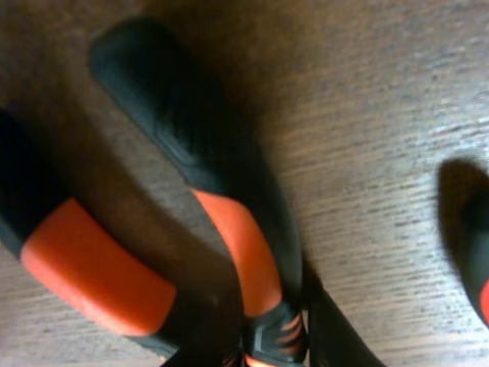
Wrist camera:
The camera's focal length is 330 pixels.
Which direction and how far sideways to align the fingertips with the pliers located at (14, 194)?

Left: 2.2 inches

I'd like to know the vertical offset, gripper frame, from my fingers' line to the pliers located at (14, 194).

Up: 1.6 inches

